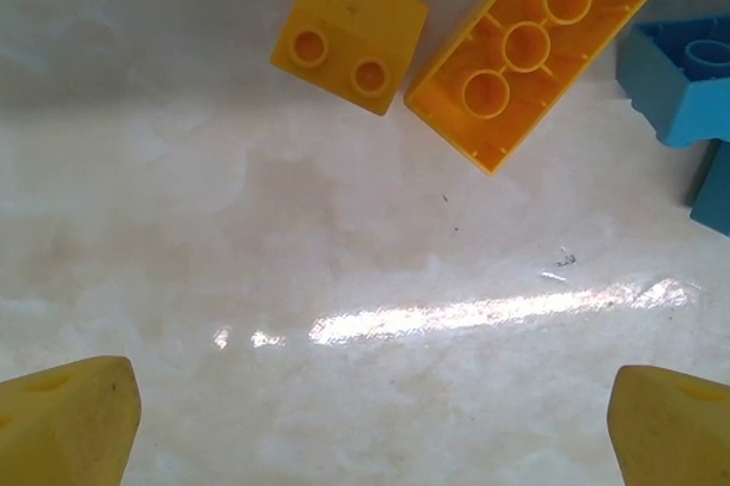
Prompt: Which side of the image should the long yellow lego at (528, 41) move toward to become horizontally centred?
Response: left

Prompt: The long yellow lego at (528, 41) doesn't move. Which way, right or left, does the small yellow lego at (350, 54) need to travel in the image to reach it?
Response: right

